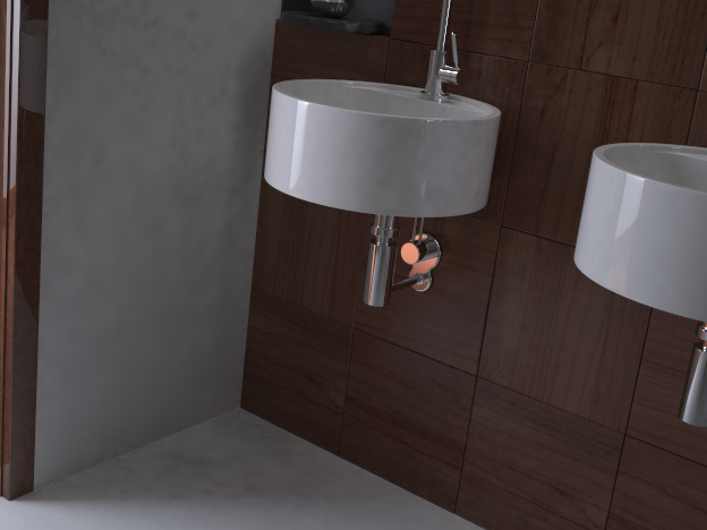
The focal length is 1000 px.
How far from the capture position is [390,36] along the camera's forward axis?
2078 millimetres

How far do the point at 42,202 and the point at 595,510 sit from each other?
1.19m

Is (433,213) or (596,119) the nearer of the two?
(433,213)

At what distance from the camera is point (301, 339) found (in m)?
2.33

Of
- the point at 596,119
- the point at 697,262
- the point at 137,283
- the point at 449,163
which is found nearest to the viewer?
the point at 697,262

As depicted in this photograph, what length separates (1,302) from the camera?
188cm

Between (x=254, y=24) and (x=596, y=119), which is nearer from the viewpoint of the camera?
(x=596, y=119)

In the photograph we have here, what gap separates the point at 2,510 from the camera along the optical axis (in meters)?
1.95

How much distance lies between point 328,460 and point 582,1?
1147mm

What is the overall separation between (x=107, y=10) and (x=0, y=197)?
400 mm

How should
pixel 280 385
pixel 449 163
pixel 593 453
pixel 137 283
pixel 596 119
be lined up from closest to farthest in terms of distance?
pixel 449 163, pixel 596 119, pixel 593 453, pixel 137 283, pixel 280 385

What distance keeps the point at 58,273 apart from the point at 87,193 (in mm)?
166

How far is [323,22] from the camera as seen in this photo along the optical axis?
202 centimetres

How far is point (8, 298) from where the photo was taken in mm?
1864

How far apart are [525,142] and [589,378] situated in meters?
0.46

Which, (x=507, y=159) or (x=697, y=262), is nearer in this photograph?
(x=697, y=262)

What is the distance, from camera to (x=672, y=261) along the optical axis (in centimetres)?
134

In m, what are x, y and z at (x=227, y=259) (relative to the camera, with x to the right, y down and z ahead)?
(-0.29, -0.01, 2.31)

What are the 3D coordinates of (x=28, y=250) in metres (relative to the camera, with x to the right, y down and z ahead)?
(-0.61, -0.03, 1.85)

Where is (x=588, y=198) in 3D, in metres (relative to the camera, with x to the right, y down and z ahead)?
(0.34, -0.10, 1.48)

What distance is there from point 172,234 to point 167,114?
0.27 meters

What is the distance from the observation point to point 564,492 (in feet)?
6.48

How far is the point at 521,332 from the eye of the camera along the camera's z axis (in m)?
1.97
